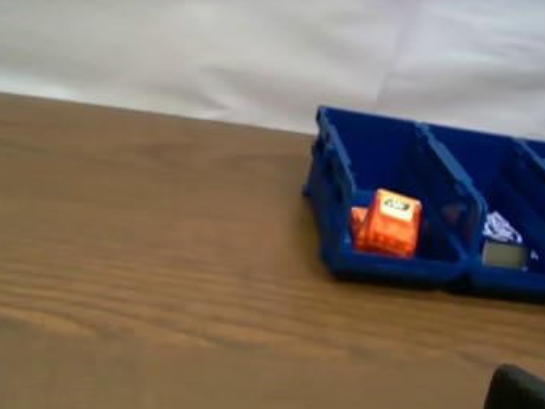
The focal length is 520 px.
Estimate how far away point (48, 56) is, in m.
0.570
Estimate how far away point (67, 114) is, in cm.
57.4
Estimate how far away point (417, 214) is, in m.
0.403
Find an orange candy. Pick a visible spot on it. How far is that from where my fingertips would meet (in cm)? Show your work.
Where the fingertips would meet: pixel (226, 396), depth ≈ 9.6 cm
Orange candy: pixel (387, 235), depth ≈ 38.5 cm
Ahead = object depth - fingertip depth = 38.5 - 9.6 = 28.9 cm
Right of the fingertips ≈ 12.0 cm
Down from the fingertips ≈ -1.2 cm
Distance = sqrt(ahead^2 + right^2 + down^2) = sqrt(28.9^2 + 12.0^2 + (-1.2)^2) = 31.3 cm
